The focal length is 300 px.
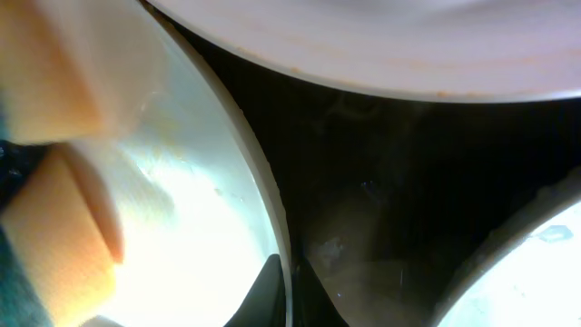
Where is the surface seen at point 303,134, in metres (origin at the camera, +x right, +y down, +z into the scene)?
(0.004, -0.008, 0.081)

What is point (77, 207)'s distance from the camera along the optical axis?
0.11 m

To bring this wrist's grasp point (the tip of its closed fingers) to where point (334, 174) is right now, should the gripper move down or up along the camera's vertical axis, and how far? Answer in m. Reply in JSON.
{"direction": "up", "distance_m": 0.031}

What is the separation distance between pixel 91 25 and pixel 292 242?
8.8cm

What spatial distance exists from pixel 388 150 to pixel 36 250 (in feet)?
0.40

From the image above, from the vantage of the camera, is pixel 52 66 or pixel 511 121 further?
pixel 52 66

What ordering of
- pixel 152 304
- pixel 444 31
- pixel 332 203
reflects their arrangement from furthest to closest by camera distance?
pixel 152 304
pixel 332 203
pixel 444 31

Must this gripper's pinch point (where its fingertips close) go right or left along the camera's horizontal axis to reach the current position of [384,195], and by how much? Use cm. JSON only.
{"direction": "right", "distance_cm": 2.6}

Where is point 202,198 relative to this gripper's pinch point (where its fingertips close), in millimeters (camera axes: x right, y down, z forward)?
(-27, -23, 0)

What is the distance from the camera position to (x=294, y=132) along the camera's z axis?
3.21 inches

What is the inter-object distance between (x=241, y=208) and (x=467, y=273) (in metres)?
0.07

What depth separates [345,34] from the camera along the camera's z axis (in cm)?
6.6

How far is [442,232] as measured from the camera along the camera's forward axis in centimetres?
7.8

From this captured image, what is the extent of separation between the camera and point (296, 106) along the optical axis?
79mm

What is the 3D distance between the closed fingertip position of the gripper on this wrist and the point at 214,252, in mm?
26

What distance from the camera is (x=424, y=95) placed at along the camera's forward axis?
60 millimetres

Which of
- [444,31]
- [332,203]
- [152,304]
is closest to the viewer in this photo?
[444,31]

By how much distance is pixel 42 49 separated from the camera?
0.296 ft

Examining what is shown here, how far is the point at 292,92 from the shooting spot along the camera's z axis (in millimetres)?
78

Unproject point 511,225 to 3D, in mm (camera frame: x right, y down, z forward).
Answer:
(56, 16, 73)

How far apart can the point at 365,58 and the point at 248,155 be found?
0.04m

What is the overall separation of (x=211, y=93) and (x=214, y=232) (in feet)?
0.15

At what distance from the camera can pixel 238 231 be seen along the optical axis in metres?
0.10

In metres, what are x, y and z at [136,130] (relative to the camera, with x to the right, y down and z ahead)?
(-0.049, -0.010, 0.095)

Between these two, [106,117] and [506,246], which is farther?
[106,117]
